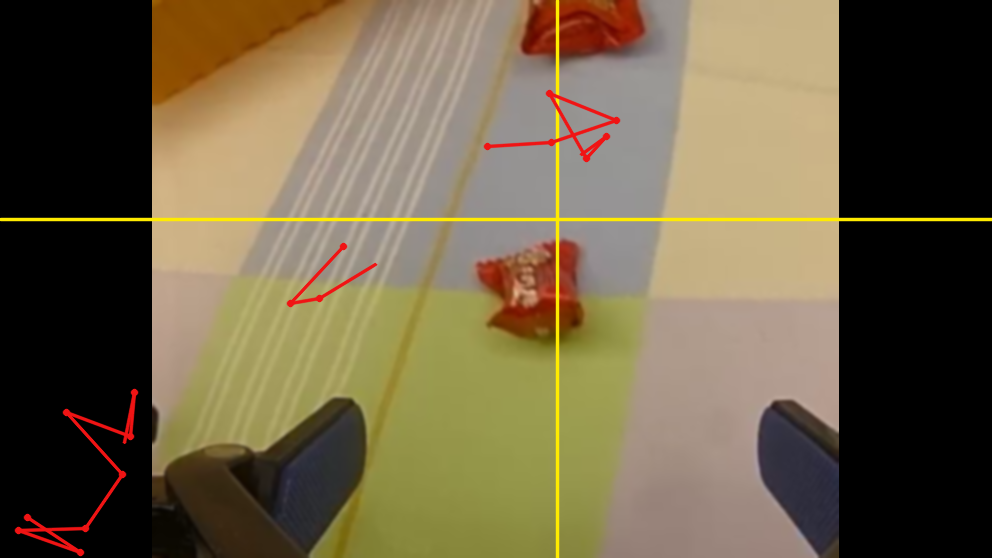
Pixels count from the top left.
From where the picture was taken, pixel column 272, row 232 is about eleven inches away.
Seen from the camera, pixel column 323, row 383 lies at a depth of nine inches.
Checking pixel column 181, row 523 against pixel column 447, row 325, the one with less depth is pixel column 181, row 523.
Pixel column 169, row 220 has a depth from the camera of twelve inches.
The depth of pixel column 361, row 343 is ten inches.
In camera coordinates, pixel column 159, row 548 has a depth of three inches.
